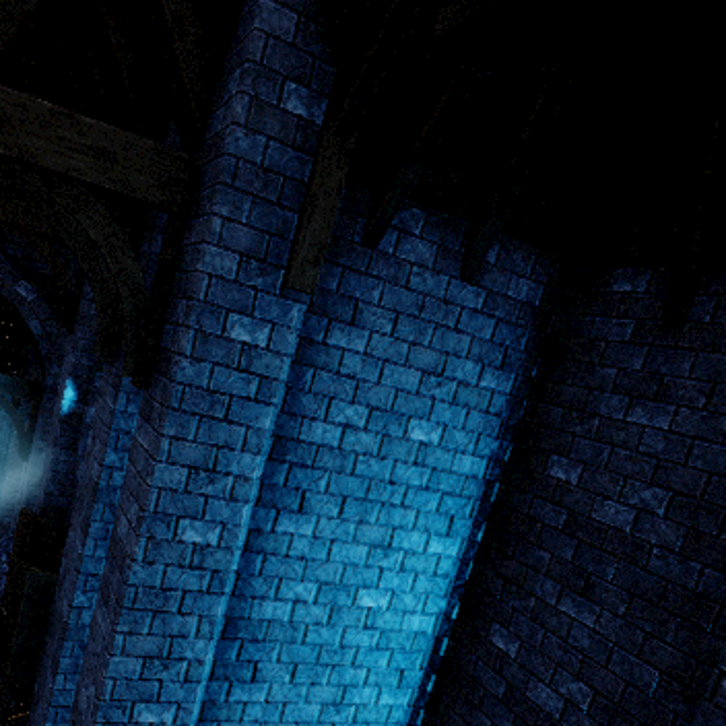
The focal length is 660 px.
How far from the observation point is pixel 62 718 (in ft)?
19.7

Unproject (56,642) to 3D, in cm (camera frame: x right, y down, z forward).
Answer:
(-315, 287, 608)

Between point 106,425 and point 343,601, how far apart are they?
2772 mm

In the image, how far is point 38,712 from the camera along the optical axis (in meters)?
6.22

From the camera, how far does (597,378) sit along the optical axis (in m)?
5.72

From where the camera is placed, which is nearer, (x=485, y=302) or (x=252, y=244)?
(x=252, y=244)

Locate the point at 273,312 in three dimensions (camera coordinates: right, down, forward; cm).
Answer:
(-65, -34, 464)

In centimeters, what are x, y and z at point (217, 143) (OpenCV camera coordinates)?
(-100, -145, 459)

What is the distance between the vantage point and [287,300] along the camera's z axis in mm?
4685

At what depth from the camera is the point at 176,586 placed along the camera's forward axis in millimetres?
4502

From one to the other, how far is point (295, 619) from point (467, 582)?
172 centimetres

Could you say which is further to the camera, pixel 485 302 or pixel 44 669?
pixel 44 669

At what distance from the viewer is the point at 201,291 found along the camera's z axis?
4369 millimetres

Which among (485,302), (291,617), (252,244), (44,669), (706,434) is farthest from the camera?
(44,669)

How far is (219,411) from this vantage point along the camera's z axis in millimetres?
4524

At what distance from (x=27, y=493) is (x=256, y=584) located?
28.5ft

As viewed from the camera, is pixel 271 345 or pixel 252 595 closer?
pixel 271 345

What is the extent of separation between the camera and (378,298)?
5.38 metres

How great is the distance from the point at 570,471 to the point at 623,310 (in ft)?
4.32

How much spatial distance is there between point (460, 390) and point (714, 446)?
188 cm

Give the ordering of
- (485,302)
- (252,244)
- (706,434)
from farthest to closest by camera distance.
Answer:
1. (485,302)
2. (706,434)
3. (252,244)

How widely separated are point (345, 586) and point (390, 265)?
2702 mm

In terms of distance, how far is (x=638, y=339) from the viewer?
552cm
